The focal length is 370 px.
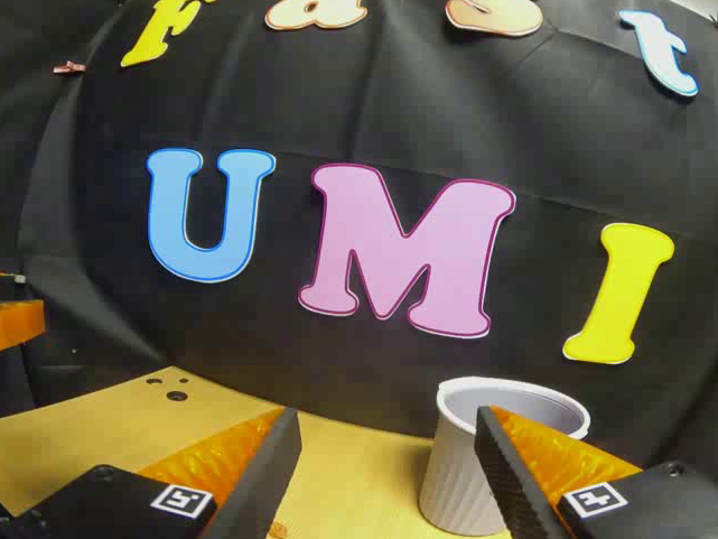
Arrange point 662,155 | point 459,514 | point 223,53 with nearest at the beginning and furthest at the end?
point 459,514 → point 662,155 → point 223,53

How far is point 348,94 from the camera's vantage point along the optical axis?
2.083 feet

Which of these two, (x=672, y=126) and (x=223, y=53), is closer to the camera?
(x=672, y=126)

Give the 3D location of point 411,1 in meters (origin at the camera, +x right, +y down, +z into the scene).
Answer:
(0.100, -0.656, 0.563)

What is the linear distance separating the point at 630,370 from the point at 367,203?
26.82 inches

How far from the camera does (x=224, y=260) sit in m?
0.753

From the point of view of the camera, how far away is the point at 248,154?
706 millimetres

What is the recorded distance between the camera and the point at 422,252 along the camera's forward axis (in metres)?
0.651

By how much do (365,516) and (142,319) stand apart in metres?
0.790

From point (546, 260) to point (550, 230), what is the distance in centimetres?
6.4

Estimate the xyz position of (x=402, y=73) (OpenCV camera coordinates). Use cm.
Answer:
(7.9, -43.4, 60.0)

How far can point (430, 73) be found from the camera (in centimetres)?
58.8

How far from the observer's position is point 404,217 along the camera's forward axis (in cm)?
64.9

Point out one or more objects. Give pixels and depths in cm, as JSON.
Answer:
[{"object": "white ribbed garbage bin", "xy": [462, 479], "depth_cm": 36.9}]

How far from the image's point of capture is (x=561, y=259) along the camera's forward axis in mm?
584

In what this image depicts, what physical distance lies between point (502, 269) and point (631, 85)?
53.3 cm

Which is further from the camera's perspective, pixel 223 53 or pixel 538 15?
pixel 223 53

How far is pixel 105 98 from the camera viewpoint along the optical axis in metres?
0.799
